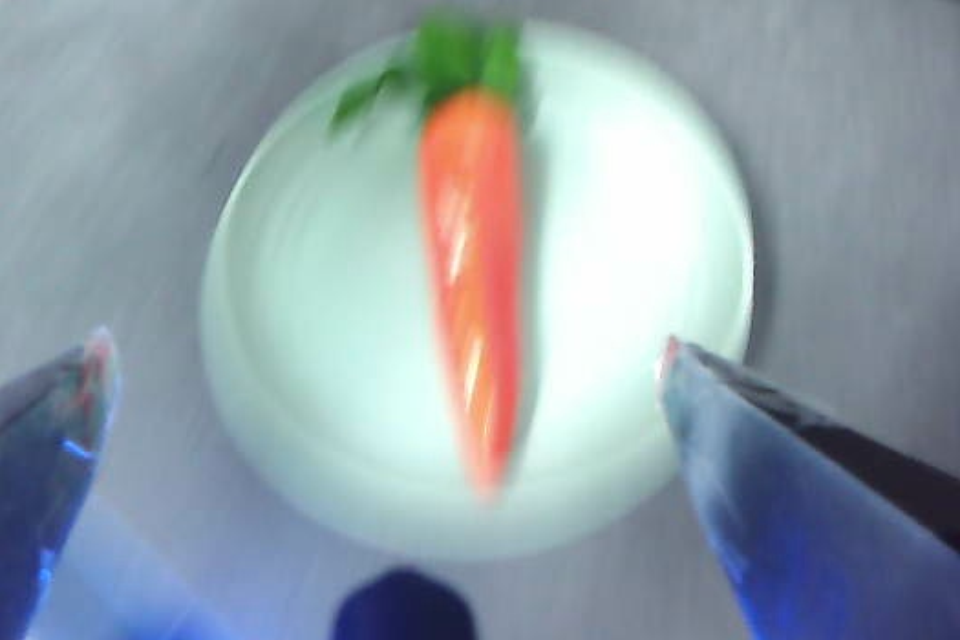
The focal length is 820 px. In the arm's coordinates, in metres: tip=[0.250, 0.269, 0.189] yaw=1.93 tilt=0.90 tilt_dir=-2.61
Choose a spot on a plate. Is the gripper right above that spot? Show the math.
Plate: at (317, 317)
Where the gripper would land: (491, 520)
Gap right in the picture ≈ -0.065 m
Gap up in the picture ≈ 0.077 m
Picture right, in the arm's axes = (cos(yaw), sin(yaw)) = (cos(1.93), sin(1.93)) = (-0.352, 0.936)
Picture up, in the arm's axes = (-sin(yaw), cos(yaw)) = (-0.936, -0.352)
Move = gap right · picture right + gap up · picture up = -0.065 · (-0.352, 0.936) + 0.077 · (-0.936, -0.352) = (-0.049, -0.088) m
Goal = tip + move = (0.250, 0.269) + (-0.049, -0.088) = (0.201, 0.181) m
Distance to move = √((-0.049)² + (-0.088)²) = 0.101 m
Lined up (within 0.02 m)? 0.101 ≥ 0.02, so no
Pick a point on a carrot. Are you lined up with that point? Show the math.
Carrot: at (459, 64)
Where the gripper would land: (491, 520)
Gap right in the picture ≈ -0.001 m
Gap up in the picture ≈ 0.168 m
Picture right, in the arm's axes = (cos(yaw), sin(yaw)) = (cos(1.93), sin(1.93)) = (-0.352, 0.936)
Picture up, in the arm's axes = (-sin(yaw), cos(yaw)) = (-0.936, -0.352)
Move = gap right · picture right + gap up · picture up = -0.001 · (-0.352, 0.936) + 0.168 · (-0.936, -0.352) = (-0.157, -0.060) m
Goal = tip + move = (0.250, 0.269) + (-0.157, -0.060) = (0.093, 0.209) m
Distance to move = √((-0.157)² + (-0.060)²) = 0.168 m
Lined up (within 0.02 m)? 0.168 ≥ 0.02, so no
